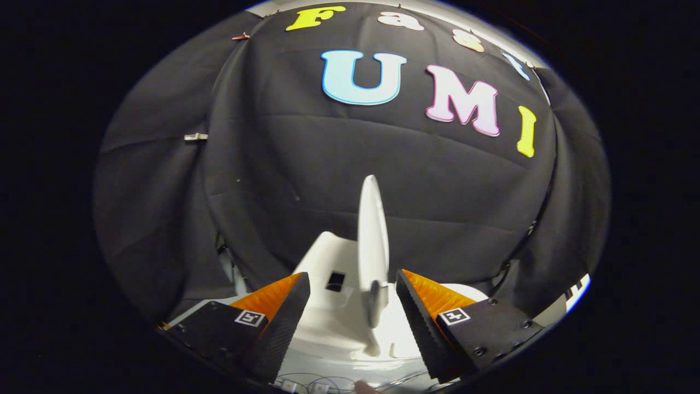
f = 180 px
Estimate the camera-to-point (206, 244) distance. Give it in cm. 61.8
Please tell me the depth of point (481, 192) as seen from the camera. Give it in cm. 64.4
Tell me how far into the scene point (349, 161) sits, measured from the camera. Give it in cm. 61.2
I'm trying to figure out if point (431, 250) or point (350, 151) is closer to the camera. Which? point (350, 151)
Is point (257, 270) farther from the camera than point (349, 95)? Yep.
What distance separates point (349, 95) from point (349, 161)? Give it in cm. 28.0
